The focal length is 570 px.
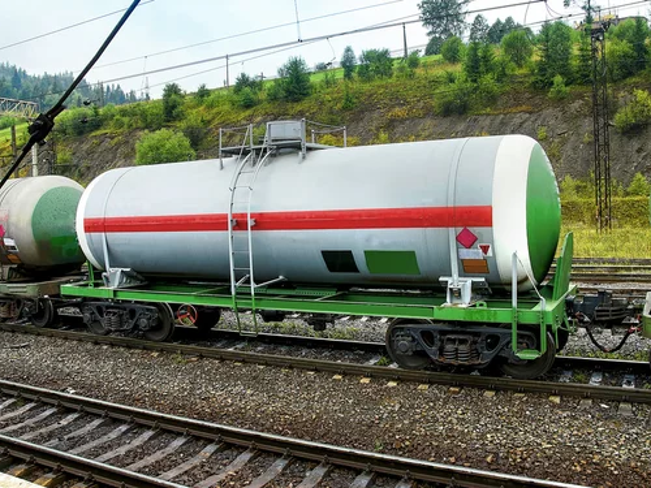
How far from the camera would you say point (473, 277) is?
839 centimetres

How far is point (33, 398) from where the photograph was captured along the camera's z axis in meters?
8.67

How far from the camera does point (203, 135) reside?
58367 mm

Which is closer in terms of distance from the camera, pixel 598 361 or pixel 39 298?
pixel 598 361

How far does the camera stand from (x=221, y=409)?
26.5ft

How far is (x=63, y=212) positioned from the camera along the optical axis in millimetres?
14069

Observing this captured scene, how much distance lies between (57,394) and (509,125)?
41.6 meters

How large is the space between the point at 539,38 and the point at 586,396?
51.3m

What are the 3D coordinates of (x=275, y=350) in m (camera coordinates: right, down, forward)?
(-0.94, 2.01, 10.84)

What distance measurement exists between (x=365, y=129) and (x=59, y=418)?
44991mm

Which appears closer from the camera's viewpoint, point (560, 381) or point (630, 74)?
point (560, 381)

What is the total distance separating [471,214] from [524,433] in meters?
3.06

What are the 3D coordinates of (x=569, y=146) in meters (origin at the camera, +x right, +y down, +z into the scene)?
(17.53, -7.01, 40.50)

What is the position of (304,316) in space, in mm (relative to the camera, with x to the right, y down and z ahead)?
(-416, 1429, 11269)

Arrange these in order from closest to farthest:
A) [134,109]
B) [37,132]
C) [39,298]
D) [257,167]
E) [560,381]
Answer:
[37,132], [560,381], [257,167], [39,298], [134,109]

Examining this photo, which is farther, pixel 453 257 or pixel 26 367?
pixel 26 367

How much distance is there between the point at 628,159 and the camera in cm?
3904

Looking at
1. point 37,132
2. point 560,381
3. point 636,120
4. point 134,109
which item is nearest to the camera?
point 37,132

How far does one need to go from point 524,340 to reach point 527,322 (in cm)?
42

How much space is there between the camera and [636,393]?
725 cm

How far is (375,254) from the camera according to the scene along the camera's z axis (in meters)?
8.98

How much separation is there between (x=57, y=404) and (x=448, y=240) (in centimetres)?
609

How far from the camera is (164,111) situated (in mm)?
65363
